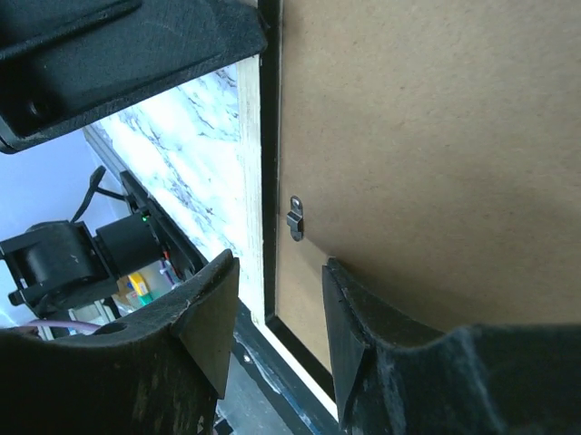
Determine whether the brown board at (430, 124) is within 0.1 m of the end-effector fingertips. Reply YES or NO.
YES
